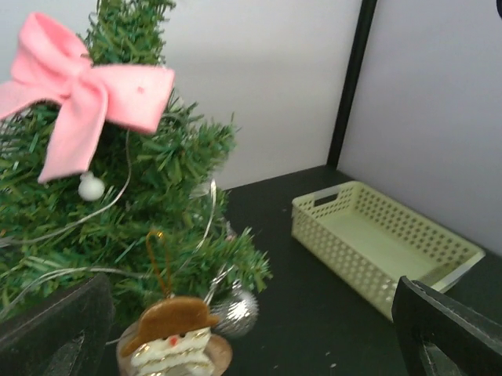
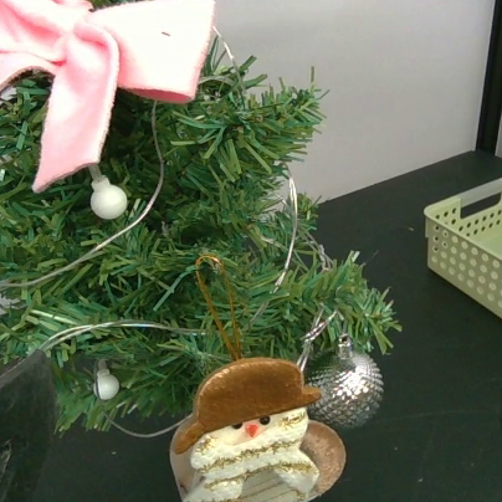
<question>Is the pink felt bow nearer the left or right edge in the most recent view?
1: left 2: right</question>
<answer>1: left</answer>
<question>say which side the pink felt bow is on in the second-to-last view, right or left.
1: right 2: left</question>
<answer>2: left</answer>
